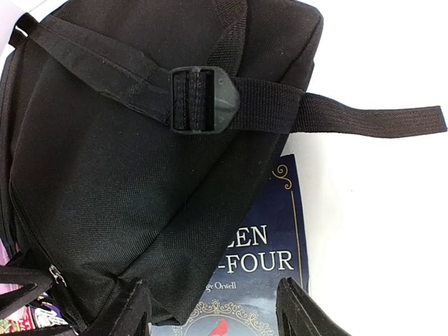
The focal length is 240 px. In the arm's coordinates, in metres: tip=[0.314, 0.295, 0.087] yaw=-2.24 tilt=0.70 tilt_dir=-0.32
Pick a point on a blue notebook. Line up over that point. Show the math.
Blue notebook: at (267, 252)
Where the gripper would land: (249, 259)
Error right in the picture ≈ 0.013 m
Error up in the picture ≈ 0.006 m
Picture right, in the arm's axes = (cos(yaw), sin(yaw)) = (cos(-2.24), sin(-2.24)) = (-0.620, -0.784)
Picture up, in the arm's axes = (-sin(yaw), cos(yaw)) = (0.784, -0.620)
Move = error right * picture right + error up * picture up = 0.013 * (-0.620, -0.784) + 0.006 * (0.784, -0.620) = (-0.003, -0.014) m
Target = tip + move = (0.314, 0.295) + (-0.003, -0.014) = (0.311, 0.281) m
Length of the move = sqrt((-0.003)^2 + (-0.014)^2) = 0.014 m
Already lined up (within 0.02 m)? 0.014 < 0.02, so yes
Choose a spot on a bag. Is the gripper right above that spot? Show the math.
Bag: at (143, 108)
Where the gripper would land: (249, 259)
Error right in the picture ≈ -0.058 m
Error up in the picture ≈ 0.099 m
Picture right, in the arm's axes = (cos(yaw), sin(yaw)) = (cos(-2.24), sin(-2.24)) = (-0.620, -0.784)
Picture up, in the arm's axes = (-sin(yaw), cos(yaw)) = (0.784, -0.620)
Move = error right * picture right + error up * picture up = -0.058 * (-0.620, -0.784) + 0.099 * (0.784, -0.620) = (0.114, -0.016) m
Target = tip + move = (0.314, 0.295) + (0.114, -0.016) = (0.428, 0.279) m
Length of the move = sqrt(0.114^2 + (-0.016)^2) = 0.115 m
Lined up (within 0.02 m)? 0.115 >= 0.02, so no
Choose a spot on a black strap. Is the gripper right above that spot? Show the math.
Black strap: at (124, 76)
Where the gripper would land: (249, 259)
Error right in the picture ≈ -0.078 m
Error up in the picture ≈ 0.129 m
Picture right, in the arm's axes = (cos(yaw), sin(yaw)) = (cos(-2.24), sin(-2.24)) = (-0.620, -0.784)
Picture up, in the arm's axes = (-sin(yaw), cos(yaw)) = (0.784, -0.620)
Move = error right * picture right + error up * picture up = -0.078 * (-0.620, -0.784) + 0.129 * (0.784, -0.620) = (0.149, -0.019) m
Target = tip + move = (0.314, 0.295) + (0.149, -0.019) = (0.463, 0.276) m
Length of the move = sqrt(0.149^2 + (-0.019)^2) = 0.150 m
Lined up (within 0.02 m)? 0.150 >= 0.02, so no
